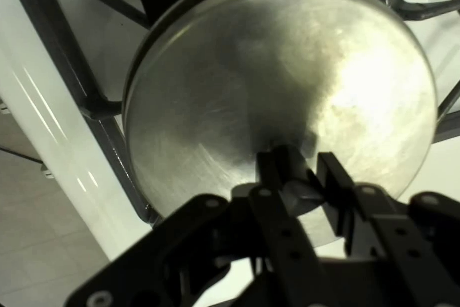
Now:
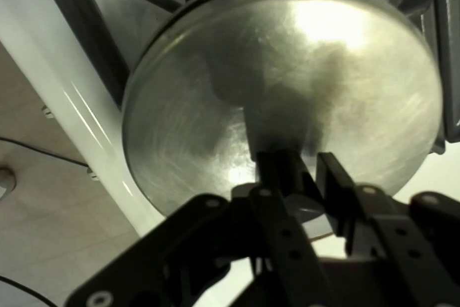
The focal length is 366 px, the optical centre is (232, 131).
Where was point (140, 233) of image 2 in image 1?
[94, 232]
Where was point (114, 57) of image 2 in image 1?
[76, 59]
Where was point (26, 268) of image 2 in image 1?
out of view
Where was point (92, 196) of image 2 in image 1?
[40, 192]
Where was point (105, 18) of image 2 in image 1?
[69, 20]
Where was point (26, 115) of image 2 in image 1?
out of view
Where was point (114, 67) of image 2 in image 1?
[76, 68]
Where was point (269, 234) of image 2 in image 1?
on the gripper
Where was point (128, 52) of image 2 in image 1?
[91, 54]
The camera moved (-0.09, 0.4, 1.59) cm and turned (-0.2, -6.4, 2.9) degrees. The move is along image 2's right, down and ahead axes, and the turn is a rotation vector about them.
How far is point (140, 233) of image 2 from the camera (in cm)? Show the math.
Match in image 1: (94, 232)
Lens distortion: small
Without the rotation = (94, 232) rotated by (0.2, 6.4, -2.9) degrees = (144, 233)
Parallax in x = 144 - 140 = 4 px, too small to triangulate
Depth by eye ≈ 32.8 cm
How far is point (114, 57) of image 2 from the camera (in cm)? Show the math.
Match in image 1: (76, 59)
Lens distortion: small
Without the rotation = (76, 59) rotated by (0.2, 6.4, -2.9) degrees = (119, 67)
Parallax in y = 67 - 57 = 10 px
Pixels from centre = 67 - 131 = -64 px
Depth = (focal length * move down - pixels from centre * move ahead) / parallax = (366 * 0.4 - (-64) * 1.59) / 10 = (146.4 - (-101.76)) / 10 = 248.16 / 10 = 24.8 cm
